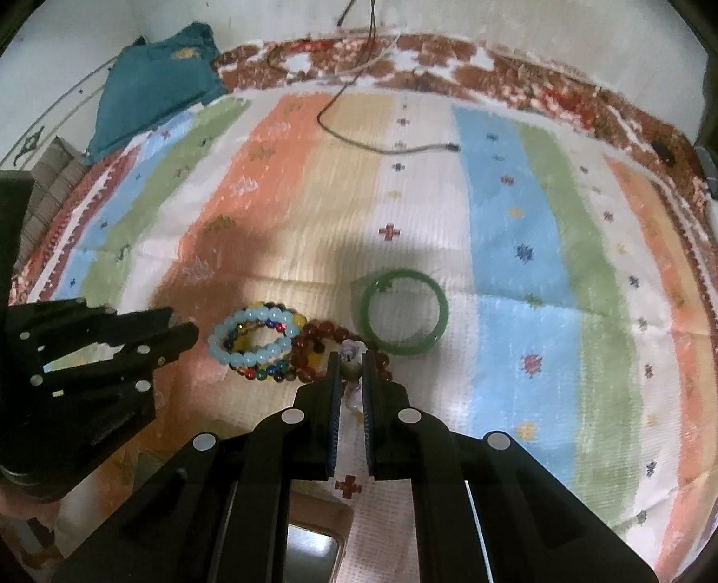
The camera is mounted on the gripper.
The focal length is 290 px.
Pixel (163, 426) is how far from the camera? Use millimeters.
186 millimeters from the camera.
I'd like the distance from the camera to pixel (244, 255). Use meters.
Its depth is about 0.275 meters.
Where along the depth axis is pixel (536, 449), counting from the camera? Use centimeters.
Approximately 17.4 centimeters.
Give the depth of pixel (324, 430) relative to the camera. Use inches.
3.0 inches from the camera.
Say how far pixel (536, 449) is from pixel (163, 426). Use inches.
My estimate is 12.5 inches.
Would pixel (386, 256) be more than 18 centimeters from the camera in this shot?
Yes
